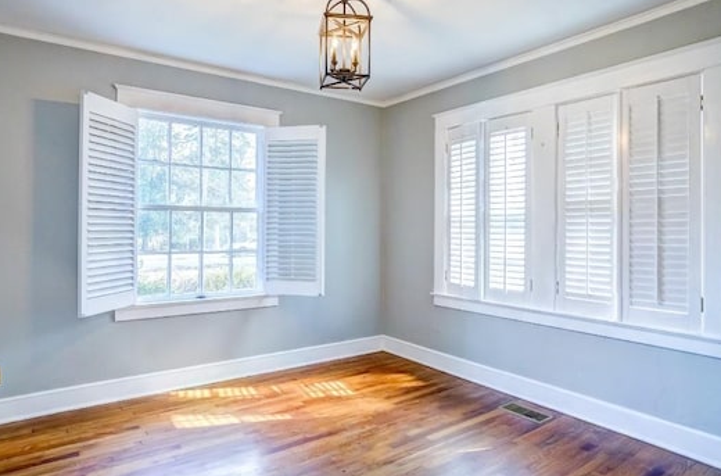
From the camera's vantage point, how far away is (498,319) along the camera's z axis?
3.73 meters

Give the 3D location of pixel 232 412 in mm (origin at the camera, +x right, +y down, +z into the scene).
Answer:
(-879, 1190, 3179)

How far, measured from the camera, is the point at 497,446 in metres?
2.79

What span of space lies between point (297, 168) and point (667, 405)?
3.03m

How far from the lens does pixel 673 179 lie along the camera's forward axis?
2.75 meters

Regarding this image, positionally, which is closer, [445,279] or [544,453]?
[544,453]

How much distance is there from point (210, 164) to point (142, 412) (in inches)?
75.6

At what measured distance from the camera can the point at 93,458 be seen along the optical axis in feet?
8.28

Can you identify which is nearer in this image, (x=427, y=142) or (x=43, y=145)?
(x=43, y=145)

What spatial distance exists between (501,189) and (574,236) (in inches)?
26.7

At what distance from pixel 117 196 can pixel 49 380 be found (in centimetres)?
132

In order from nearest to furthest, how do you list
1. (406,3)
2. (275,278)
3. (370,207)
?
(406,3)
(275,278)
(370,207)

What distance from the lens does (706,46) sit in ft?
8.56

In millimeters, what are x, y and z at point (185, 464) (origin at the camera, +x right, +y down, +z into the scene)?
(-944, 1211, 2496)

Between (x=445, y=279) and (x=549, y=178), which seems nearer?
(x=549, y=178)

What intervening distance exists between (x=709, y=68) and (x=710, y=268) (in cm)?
109

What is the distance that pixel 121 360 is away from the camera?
3.37 m

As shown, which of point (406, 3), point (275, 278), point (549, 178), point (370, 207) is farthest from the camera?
point (370, 207)

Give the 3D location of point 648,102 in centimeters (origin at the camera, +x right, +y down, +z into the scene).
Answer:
(172, -82, 285)

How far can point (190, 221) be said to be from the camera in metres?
3.68

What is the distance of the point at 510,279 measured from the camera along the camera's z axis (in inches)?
143

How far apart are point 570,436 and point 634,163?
171 centimetres

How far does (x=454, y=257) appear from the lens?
13.3 ft
